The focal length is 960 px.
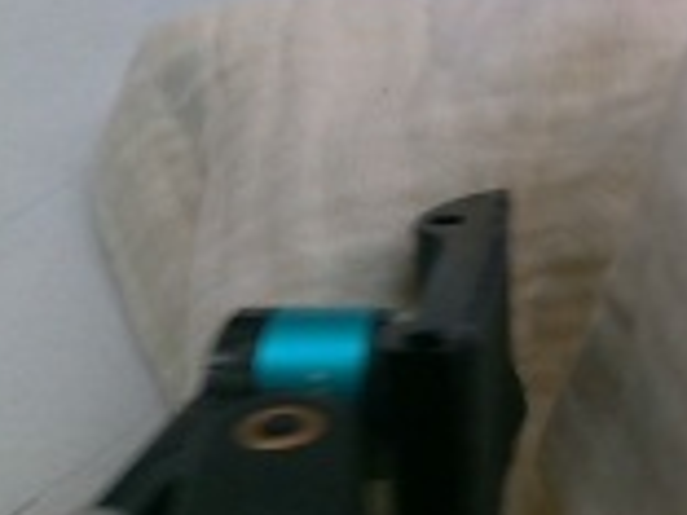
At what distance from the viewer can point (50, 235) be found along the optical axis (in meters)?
0.143

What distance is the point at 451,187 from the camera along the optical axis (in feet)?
0.360

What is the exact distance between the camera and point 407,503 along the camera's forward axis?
81 millimetres

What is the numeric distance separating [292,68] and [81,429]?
0.052 meters

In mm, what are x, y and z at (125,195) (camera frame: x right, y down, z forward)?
(-25, -8, 125)

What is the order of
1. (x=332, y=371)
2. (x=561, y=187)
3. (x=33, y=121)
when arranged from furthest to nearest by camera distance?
1. (x=33, y=121)
2. (x=561, y=187)
3. (x=332, y=371)

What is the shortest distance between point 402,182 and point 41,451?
2.21 inches

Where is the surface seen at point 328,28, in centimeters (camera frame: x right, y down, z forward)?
(-0.1, -2.9, 12.5)

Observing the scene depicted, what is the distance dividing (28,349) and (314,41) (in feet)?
0.178

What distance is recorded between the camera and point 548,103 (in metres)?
0.107

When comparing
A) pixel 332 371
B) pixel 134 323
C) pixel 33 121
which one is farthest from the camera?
pixel 33 121

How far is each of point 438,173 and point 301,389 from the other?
3.8 centimetres

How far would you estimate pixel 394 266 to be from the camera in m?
0.107

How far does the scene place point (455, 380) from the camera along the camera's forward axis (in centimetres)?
7.8

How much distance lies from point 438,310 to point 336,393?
1.1 centimetres

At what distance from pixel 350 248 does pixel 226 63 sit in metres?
0.032

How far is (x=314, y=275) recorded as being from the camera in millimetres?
109

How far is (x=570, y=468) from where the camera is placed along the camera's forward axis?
9.5 centimetres

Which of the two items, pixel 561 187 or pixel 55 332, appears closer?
pixel 561 187

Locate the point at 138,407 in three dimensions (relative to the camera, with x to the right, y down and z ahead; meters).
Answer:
(-0.024, 0.018, 0.125)

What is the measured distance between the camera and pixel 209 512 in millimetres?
68

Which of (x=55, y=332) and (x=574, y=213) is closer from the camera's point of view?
(x=574, y=213)

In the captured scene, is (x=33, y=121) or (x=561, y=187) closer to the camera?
(x=561, y=187)
